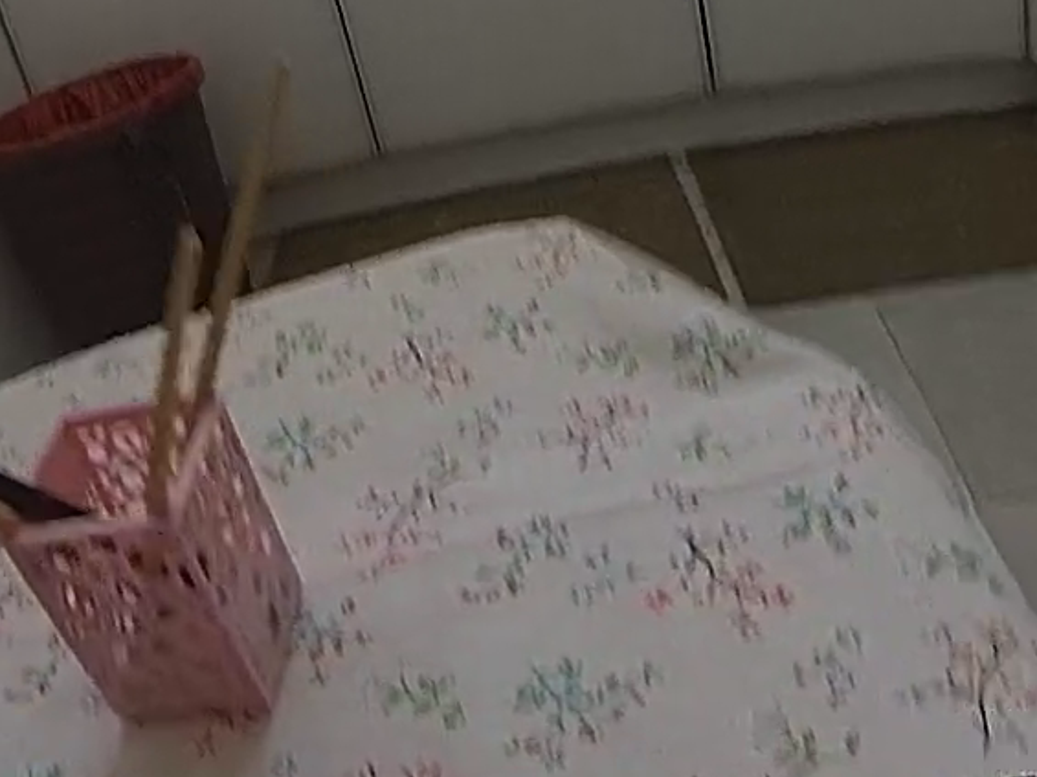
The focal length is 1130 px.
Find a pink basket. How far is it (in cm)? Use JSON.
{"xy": [177, 608], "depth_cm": 37.5}
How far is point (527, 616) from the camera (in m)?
0.422
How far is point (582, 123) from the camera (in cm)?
129.6
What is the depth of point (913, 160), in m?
1.216
